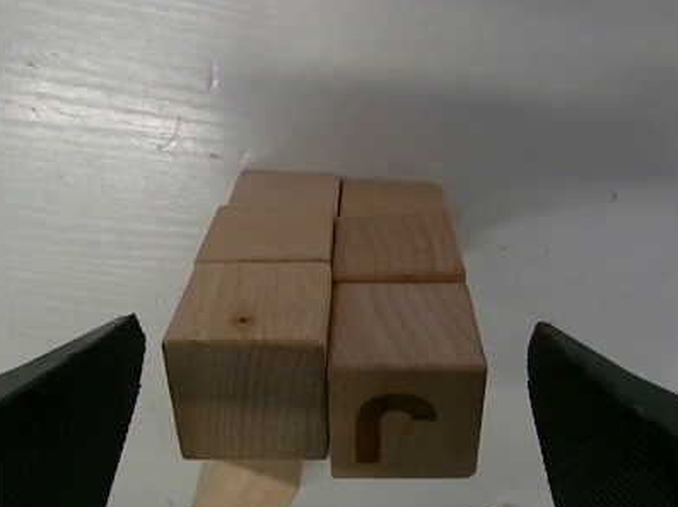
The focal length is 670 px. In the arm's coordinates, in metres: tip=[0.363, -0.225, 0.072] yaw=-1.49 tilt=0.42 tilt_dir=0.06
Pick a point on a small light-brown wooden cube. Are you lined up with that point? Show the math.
Small light-brown wooden cube: pixel (245, 342)
Going straight down, the gripper lands at: (331, 327)
Gap right in the picture ≈ -0.015 m
Gap up in the picture ≈ 0.013 m (measured in the arm's xy plane; from this camera angle, the point appears below the landing spot)
Picture right, in the arm's axes = (cos(yaw), sin(yaw)) = (cos(-1.49), sin(-1.49)) = (0.081, -0.997)
Picture up, in the arm's axes = (-sin(yaw), cos(yaw)) = (0.997, 0.081)
Move = gap right * picture right + gap up * picture up = -0.015 * (0.081, -0.997) + 0.013 * (0.997, 0.081) = (0.012, 0.016) m
New position = tip + move = (0.363, -0.225) + (0.012, 0.016) = (0.375, -0.209) m
Length of the move = sqrt(0.012^2 + 0.016^2) = 0.02000 m
Lined up (within 0.02 m)? 0.02000 >= 0.02, so no
